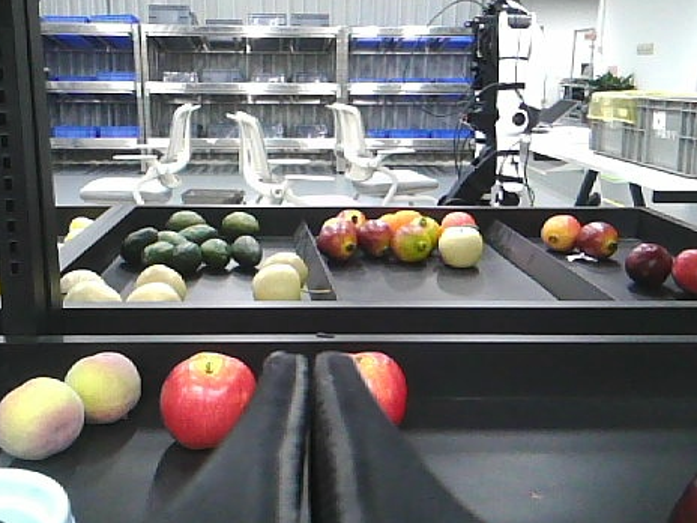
Where along the depth axis is the surface at (x=521, y=417), counting from the camera?

Approx. 839 mm.

Quick one: depth of the surface at (x=292, y=331)?

Approx. 961 mm.

how far between the surface at (x=521, y=417) and the surface at (x=618, y=517)

Approx. 192 mm.

From the camera, how far is the surface at (x=676, y=308)?

Approx. 986 mm.

Along the viewing direction, how far away is the surface at (x=509, y=181)?

Approx. 2334 mm.

What's the camera's distance to the surface at (x=618, y=517)?

Approx. 656 mm.

Between the surface at (x=598, y=347) and the surface at (x=410, y=266), what's closest to the camera?

The surface at (x=598, y=347).

How far does the surface at (x=509, y=181) sit from the surface at (x=598, y=347)?

Approx. 1510 mm.

